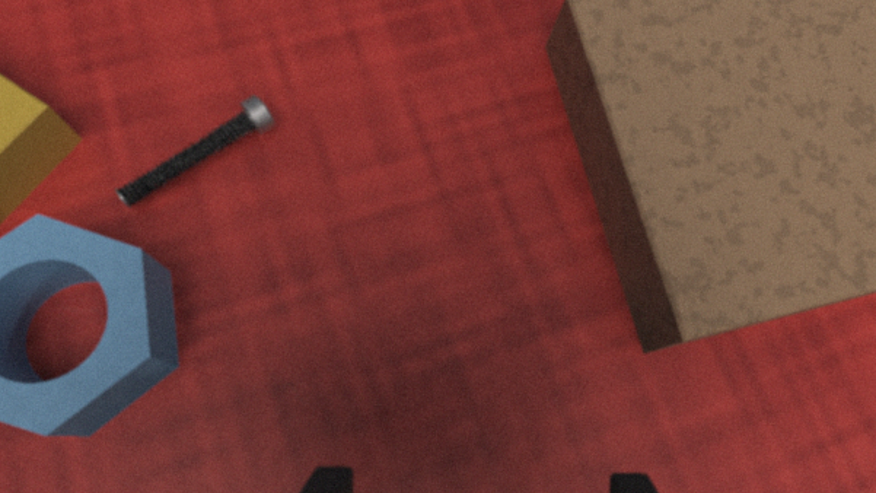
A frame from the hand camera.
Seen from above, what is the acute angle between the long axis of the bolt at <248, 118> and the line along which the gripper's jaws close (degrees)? 41
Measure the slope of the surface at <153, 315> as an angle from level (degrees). 89
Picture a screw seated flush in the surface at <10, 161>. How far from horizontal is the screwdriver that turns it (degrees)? 0
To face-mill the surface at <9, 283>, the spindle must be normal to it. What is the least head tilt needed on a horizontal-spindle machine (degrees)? 0
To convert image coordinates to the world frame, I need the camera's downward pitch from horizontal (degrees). 74
